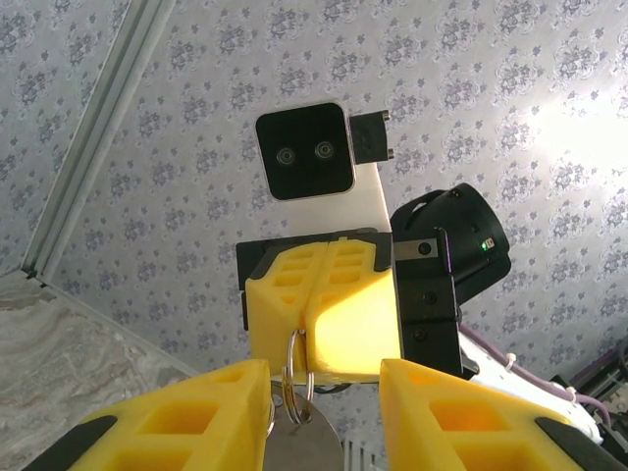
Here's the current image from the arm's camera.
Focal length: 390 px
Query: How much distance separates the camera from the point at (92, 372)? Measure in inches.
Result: About 24.5 inches
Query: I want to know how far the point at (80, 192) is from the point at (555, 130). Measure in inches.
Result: About 32.7 inches
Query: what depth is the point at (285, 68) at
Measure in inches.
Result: About 24.4 inches
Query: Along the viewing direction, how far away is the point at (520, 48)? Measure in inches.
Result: About 22.8 inches
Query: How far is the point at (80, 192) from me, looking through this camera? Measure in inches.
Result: About 27.7 inches
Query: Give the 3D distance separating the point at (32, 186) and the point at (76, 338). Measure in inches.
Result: About 10.4 inches
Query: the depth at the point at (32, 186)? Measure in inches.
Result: About 24.6 inches
